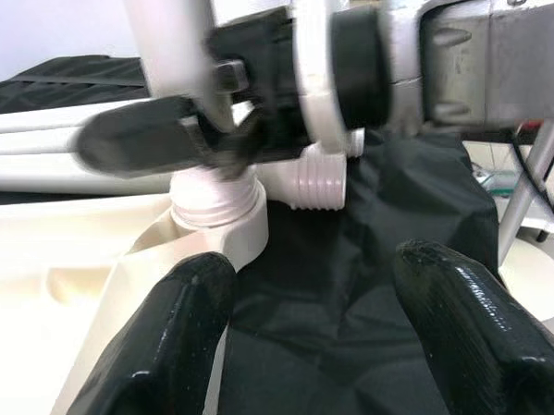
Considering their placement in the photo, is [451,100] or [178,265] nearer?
[178,265]

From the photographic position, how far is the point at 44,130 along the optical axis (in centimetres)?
33.1

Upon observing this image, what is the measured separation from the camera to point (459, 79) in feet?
0.401

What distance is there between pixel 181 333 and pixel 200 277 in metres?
0.017

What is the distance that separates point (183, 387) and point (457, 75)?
12.0 centimetres

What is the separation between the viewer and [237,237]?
19.9 cm

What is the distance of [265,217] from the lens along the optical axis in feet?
0.703

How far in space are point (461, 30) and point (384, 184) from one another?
0.160 metres

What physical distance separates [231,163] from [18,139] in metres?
0.254

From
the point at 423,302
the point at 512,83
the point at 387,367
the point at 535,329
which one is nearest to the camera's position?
the point at 535,329

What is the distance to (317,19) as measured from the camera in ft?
0.408

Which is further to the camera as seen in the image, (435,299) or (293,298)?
(293,298)

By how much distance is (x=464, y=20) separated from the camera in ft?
0.368

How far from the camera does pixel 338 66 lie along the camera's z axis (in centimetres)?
12.6

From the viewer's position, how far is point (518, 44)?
110mm

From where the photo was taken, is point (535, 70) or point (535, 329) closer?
point (535, 329)

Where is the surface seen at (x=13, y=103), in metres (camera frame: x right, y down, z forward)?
(-0.335, -0.132, 0.476)

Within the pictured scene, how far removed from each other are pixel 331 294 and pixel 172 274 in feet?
0.428

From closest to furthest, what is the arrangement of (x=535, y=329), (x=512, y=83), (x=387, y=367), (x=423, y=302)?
1. (x=535, y=329)
2. (x=423, y=302)
3. (x=512, y=83)
4. (x=387, y=367)

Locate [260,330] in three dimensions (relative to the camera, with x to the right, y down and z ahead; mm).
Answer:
(-8, 60, 184)

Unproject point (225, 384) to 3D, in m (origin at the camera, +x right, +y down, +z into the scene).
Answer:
(-0.023, 0.078, 0.165)

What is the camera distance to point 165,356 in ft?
0.201

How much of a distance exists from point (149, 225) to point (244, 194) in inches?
2.40
